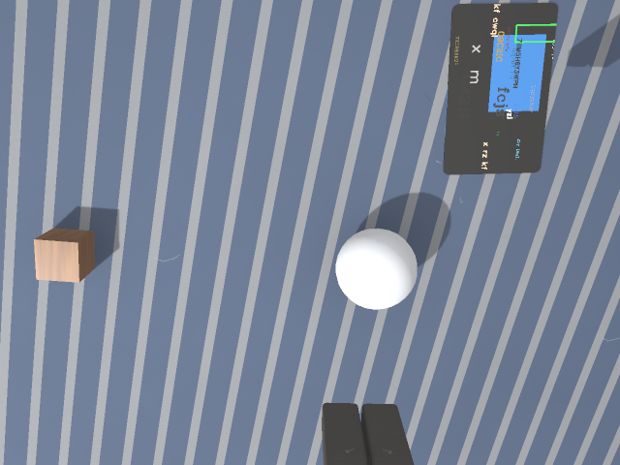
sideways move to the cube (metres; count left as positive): 0.14
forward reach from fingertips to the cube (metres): 0.13
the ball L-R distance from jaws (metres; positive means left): -0.02
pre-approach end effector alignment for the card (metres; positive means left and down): (-0.09, -0.08)
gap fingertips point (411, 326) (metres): 0.18
